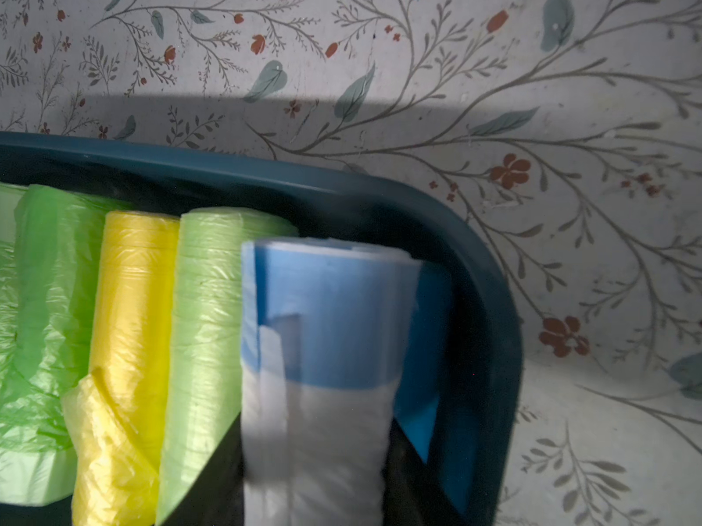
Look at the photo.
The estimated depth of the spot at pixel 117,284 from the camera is 4.5 in.
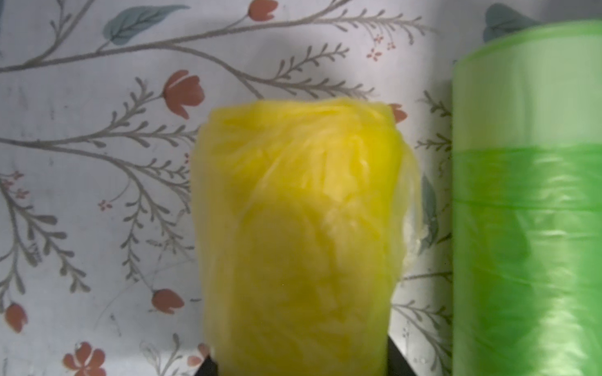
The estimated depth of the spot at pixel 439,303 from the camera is 4.3 in.
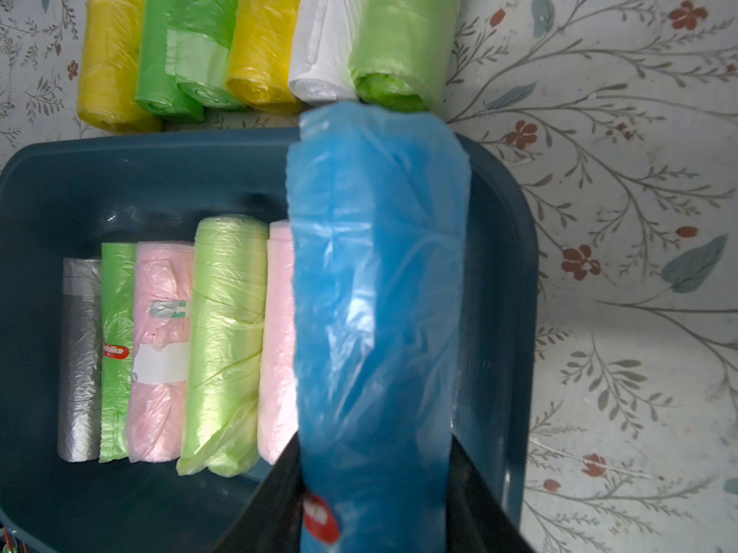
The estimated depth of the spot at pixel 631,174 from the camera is 6.3 in.
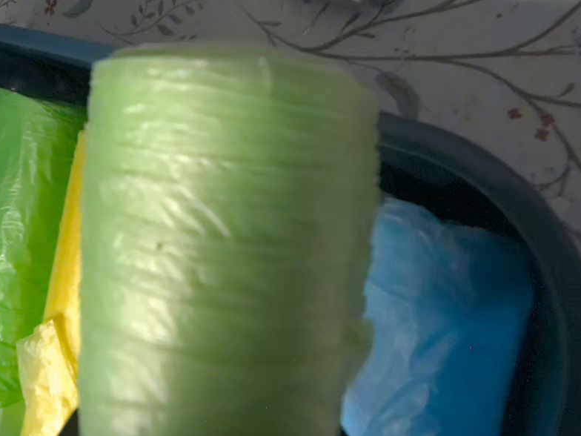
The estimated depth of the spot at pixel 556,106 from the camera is 7.3 in.
